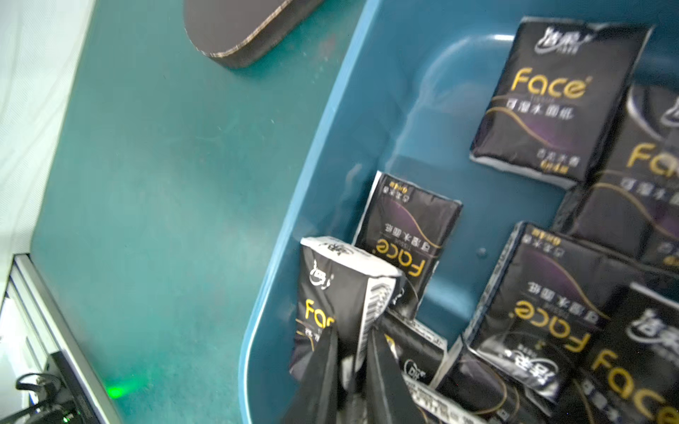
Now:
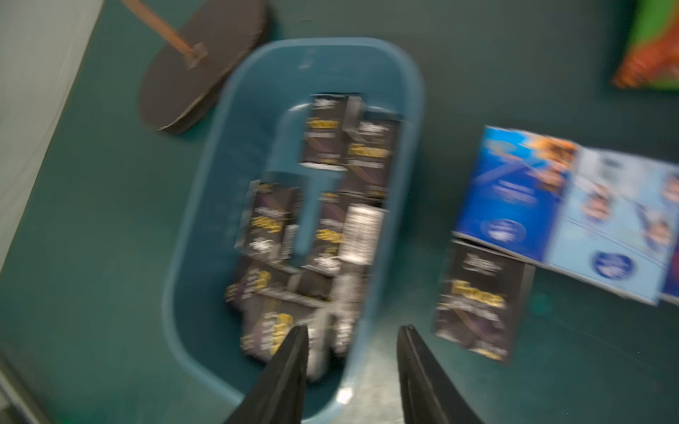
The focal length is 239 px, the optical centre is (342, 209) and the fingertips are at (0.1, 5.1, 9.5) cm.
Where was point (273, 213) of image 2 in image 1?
[409, 242]
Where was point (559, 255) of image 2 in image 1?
out of view
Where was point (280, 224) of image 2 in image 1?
[420, 263]
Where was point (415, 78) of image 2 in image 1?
out of view
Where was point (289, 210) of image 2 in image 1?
[441, 242]
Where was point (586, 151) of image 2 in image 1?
out of view
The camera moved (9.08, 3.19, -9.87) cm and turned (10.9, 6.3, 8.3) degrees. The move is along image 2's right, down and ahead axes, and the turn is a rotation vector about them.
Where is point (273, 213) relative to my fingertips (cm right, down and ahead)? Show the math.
Same point in image 1: (409, 242)
Lens distortion: small
Corrected for the turn = (409, 242) rotated by (-10.9, -6.3, -8.3) degrees = (391, 280)
Shift in x = 391 - 273 = 118 px
Pixels from centre = 391 - 342 = 49 px
Depth = (focal length * move right - pixels from centre * move ahead) / shift = (239 * 9.08 - 49 * (-9.87)) / 118 = (2170.12 - (-483.63)) / 118 = 2653.75 / 118 = 22.5 cm
Right of the camera = (x - centre x) * depth / focal length = (273 - 342) * 22.5 / 239 = -6.5 cm
Down from the camera = (y - centre y) * depth / focal length = (213 - 209) * 22.5 / 239 = 0.4 cm
From the fingertips = (right, down, depth) - fingertips = (-6.5, 0.4, 22.5) - (0.1, 5.1, 9.5) = (-6.6, -4.7, 13.0) cm
Between the fingers? no
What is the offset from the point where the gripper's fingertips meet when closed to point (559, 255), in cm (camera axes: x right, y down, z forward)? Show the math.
Same point in image 1: out of view, so can't triangulate
Estimated depth ~ 14.4 cm
Right of the camera ~ 13.1 cm
Down from the camera ~ 2.6 cm
From the fingertips = (right, down, depth) - fingertips = (13.1, 2.6, 14.4) - (0.1, 5.1, 9.5) = (13.0, -2.5, 4.9) cm
Between the fingers? no
